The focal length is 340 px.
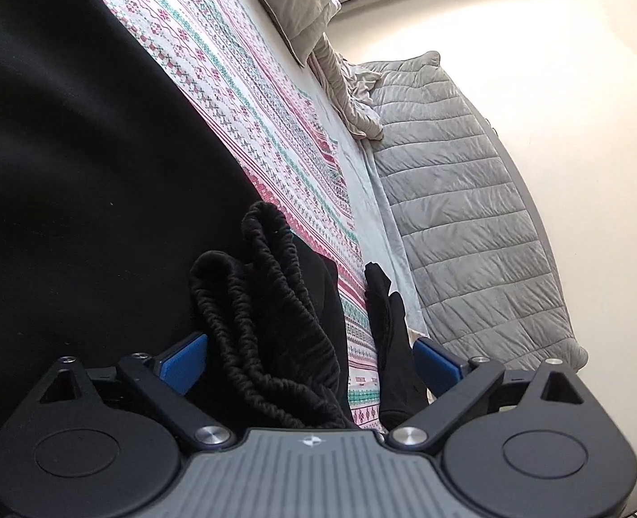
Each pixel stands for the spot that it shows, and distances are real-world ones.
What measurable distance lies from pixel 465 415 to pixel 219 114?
0.830ft

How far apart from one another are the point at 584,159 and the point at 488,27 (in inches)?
44.15

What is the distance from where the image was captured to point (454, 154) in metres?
1.168

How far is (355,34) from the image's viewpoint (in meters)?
1.849

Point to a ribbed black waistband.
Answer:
(255, 313)

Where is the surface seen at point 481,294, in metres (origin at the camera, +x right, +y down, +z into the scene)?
(0.514, 0.109, 0.970)

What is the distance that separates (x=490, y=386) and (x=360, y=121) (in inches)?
46.16

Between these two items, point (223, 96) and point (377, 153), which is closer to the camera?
point (223, 96)

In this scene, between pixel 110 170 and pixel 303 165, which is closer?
pixel 110 170

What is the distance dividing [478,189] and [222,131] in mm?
1083

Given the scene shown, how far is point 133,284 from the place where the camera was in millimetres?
125

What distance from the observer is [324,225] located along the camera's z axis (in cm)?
43.5

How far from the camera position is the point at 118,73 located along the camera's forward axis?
12.4cm

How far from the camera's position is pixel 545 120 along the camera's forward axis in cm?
133.2

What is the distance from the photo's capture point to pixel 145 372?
0.082 m

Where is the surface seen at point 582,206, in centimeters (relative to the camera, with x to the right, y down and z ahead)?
(121.9, -24.6, 118.0)

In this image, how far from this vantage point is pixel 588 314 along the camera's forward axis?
1045mm

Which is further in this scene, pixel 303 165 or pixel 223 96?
pixel 303 165
